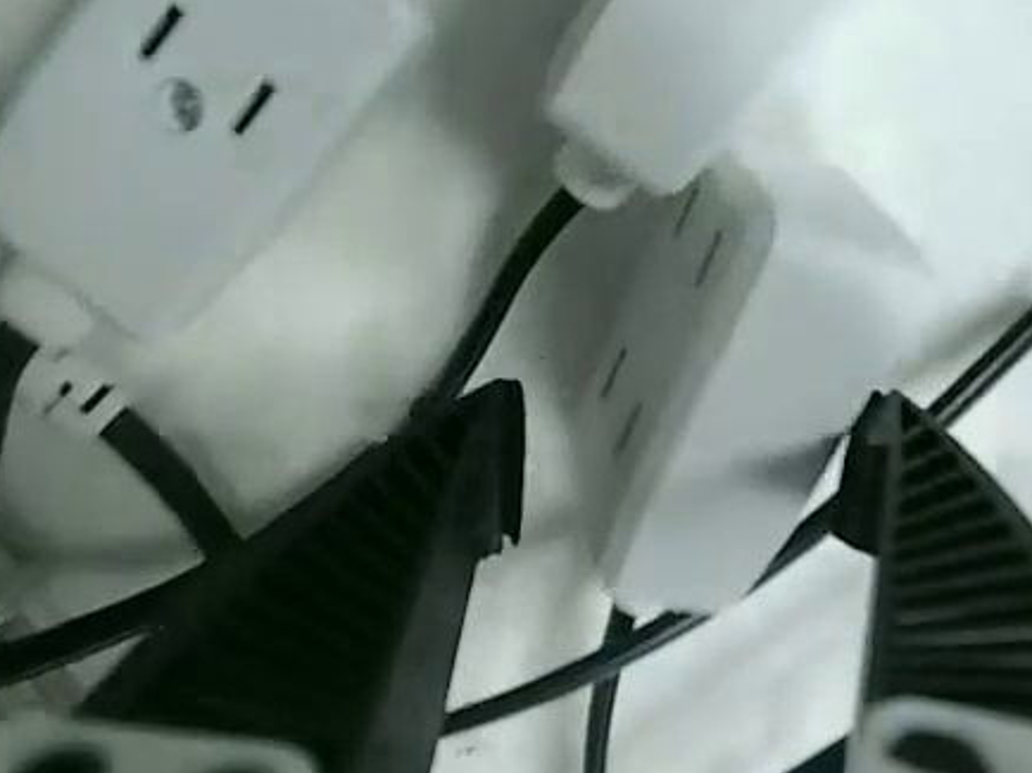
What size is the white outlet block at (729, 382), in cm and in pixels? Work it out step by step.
Physical span ~ 5.5 cm
Edge pixels: (611, 590), (845, 180)
Span in the image = sqrt((845 - 611)**2 + (590 - 180)**2) = 472 px
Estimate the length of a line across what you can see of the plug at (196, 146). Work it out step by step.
Physical span ~ 3.0 cm
Edge pixels: (57, 33), (284, 217)
Span in the image = sqrt((284 - 57)**2 + (217 - 33)**2) = 292 px
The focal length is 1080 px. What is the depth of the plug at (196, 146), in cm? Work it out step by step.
Distance from the camera = focal length * physical span / span in the image = 1080 * 3.0 / 292 = 11.1 cm
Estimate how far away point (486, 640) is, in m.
0.157
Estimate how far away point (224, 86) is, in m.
0.113
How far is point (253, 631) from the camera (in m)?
0.092
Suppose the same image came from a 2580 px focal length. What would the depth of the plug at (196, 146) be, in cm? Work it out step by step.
Distance from the camera = focal length * physical span / span in the image = 2580 * 3.0 / 292 = 26.5 cm
